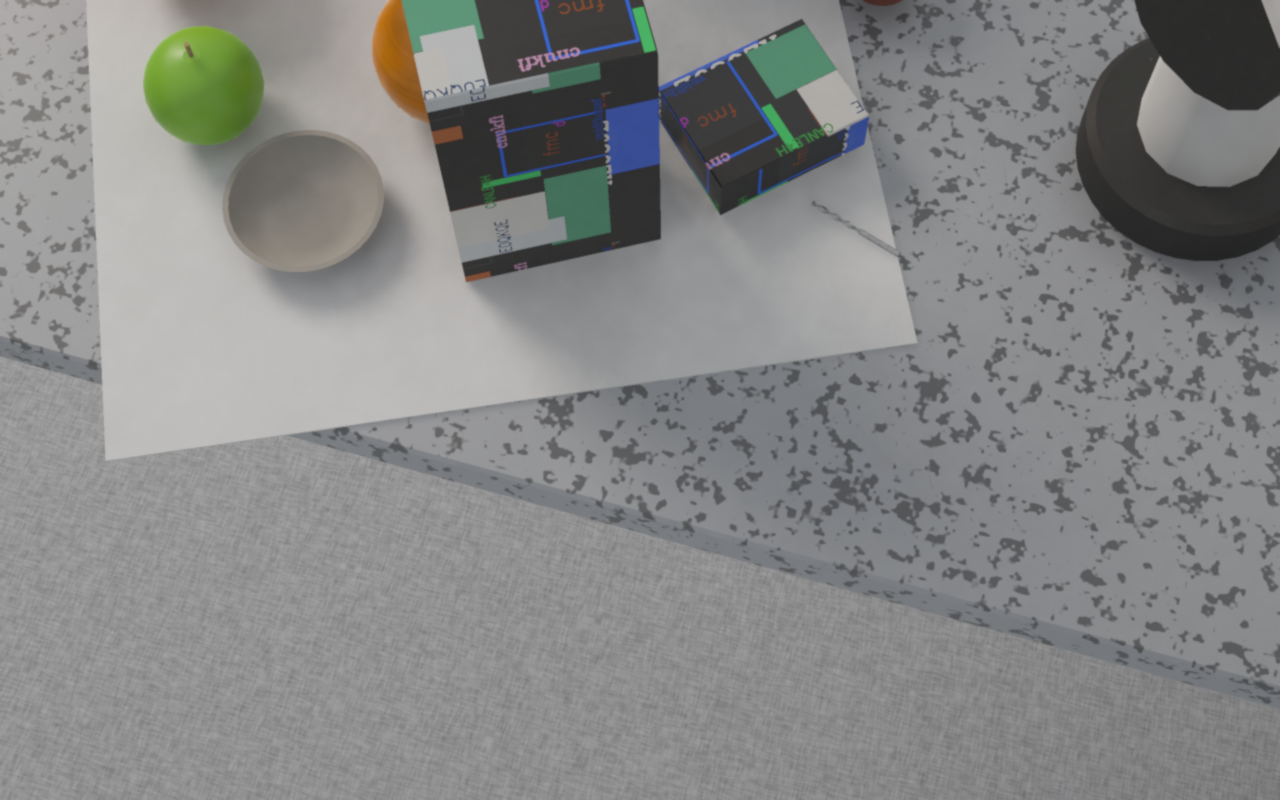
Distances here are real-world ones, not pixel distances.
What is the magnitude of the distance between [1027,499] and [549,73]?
30.9 centimetres

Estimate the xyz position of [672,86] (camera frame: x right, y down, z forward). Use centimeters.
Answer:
(1.7, -16.0, 96.5)

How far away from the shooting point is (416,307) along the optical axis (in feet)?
3.122

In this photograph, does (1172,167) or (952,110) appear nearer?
(1172,167)

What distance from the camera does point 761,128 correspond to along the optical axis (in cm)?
95.5

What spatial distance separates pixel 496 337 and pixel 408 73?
138 mm

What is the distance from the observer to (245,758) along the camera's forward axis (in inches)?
67.76

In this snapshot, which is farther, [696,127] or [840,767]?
[840,767]

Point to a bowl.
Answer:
(303, 201)

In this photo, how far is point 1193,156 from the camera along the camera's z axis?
91.4 centimetres

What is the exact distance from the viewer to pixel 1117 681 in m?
1.735

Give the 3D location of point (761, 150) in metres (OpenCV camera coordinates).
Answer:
(0.061, -0.125, 0.950)

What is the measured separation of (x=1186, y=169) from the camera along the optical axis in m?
0.926

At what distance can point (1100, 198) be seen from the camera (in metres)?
0.954

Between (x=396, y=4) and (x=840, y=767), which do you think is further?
(x=840, y=767)

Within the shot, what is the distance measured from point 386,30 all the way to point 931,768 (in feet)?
3.282

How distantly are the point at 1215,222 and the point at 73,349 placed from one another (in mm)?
568

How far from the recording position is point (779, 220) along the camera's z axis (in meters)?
0.967
